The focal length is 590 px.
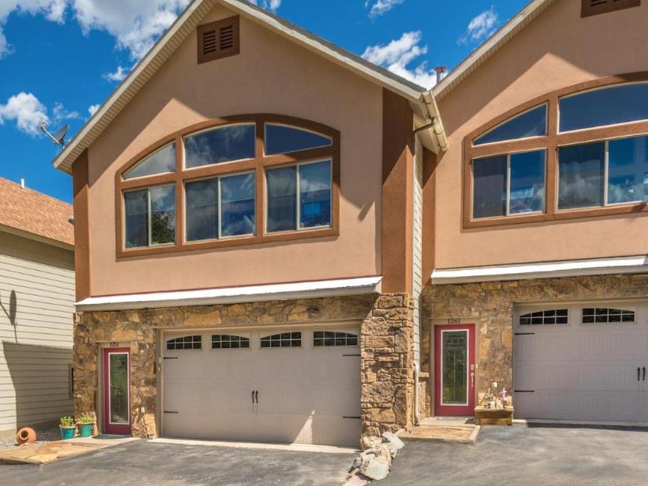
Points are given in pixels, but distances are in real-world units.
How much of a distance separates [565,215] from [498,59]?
368 cm

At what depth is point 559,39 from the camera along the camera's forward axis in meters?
12.9

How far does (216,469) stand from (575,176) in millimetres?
9108

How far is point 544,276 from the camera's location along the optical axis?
12696 mm

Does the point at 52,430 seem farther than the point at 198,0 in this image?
Yes

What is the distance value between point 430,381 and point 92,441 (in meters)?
7.53

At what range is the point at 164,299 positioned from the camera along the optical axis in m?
13.0

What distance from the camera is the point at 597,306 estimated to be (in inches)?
506

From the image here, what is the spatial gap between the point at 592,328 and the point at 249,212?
7.39 meters

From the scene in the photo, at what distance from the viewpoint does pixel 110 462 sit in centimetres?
1109

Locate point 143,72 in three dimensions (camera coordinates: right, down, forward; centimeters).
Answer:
(-427, -405, 1336)

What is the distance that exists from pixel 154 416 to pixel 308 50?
8.84 metres

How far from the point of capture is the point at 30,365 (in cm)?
1647

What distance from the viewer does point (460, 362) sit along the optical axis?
43.6 feet

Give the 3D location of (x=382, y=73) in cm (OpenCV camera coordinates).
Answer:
(114, -339, 1175)

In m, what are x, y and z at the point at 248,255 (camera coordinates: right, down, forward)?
(-1.66, 0.27, 12.74)

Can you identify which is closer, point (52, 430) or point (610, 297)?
point (610, 297)

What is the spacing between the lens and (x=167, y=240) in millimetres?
13455

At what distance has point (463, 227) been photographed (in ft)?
44.0

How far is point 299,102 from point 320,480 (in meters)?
7.28
